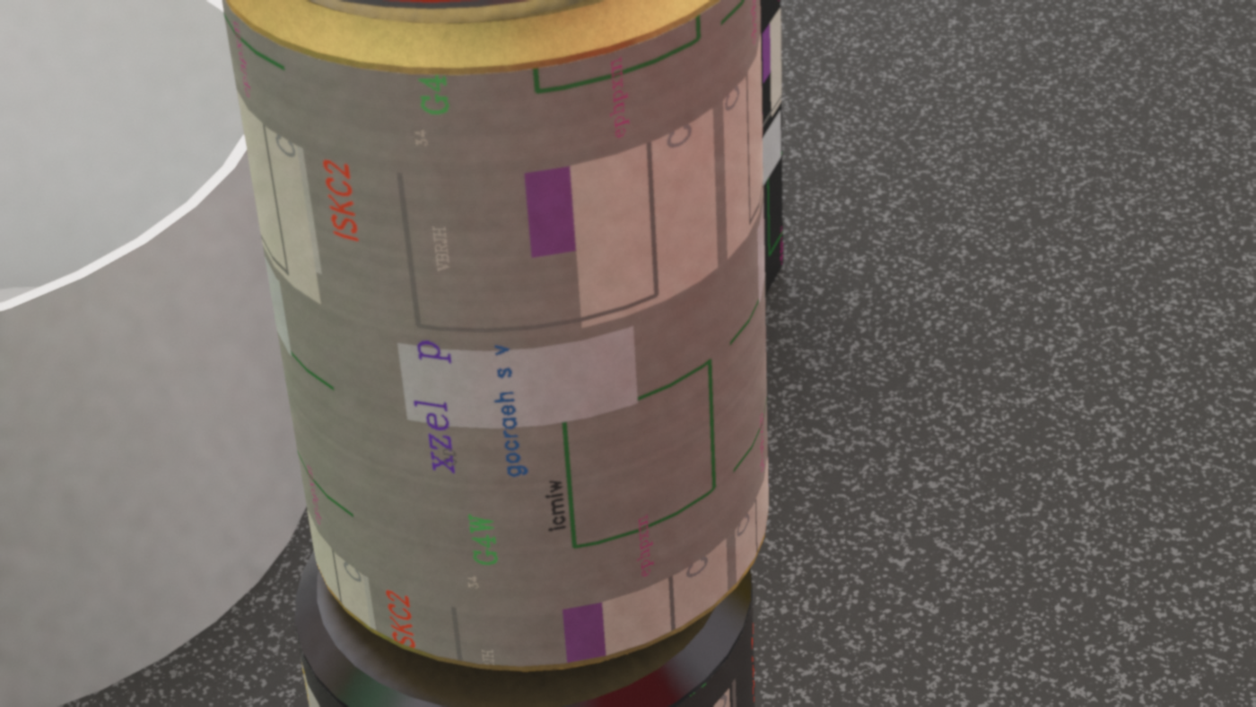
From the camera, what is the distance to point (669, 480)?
0.33m

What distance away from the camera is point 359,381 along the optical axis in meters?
0.32

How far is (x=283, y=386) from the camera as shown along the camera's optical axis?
58.5 cm

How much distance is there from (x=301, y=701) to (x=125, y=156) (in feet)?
0.64

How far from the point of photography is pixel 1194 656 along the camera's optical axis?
1.807 ft

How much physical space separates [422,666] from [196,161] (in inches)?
12.97

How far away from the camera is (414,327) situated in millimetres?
308

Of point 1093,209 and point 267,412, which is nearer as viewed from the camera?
point 267,412

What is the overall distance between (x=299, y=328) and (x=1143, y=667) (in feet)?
0.96

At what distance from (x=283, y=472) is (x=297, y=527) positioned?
21 mm

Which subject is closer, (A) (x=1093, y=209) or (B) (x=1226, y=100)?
(A) (x=1093, y=209)

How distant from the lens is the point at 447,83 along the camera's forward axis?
0.28 metres

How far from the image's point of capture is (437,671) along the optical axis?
0.35 meters

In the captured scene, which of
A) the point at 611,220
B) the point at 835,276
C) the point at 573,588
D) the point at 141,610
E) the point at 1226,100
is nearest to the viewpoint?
the point at 611,220

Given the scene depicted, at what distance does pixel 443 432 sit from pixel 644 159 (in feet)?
0.16

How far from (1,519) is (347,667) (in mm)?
195

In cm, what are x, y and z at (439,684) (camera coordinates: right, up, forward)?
(-2.9, -5.0, 34.7)

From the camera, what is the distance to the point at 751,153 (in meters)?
0.32

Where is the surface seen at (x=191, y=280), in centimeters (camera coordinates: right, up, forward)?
(-10.1, 1.7, 52.8)

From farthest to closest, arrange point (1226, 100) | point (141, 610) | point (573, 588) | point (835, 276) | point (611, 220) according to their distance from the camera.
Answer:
point (1226, 100)
point (835, 276)
point (141, 610)
point (573, 588)
point (611, 220)

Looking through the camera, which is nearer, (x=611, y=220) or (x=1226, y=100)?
(x=611, y=220)

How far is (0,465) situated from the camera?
0.51 meters

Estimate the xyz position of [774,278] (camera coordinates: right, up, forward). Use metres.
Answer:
(0.044, 0.023, 0.690)
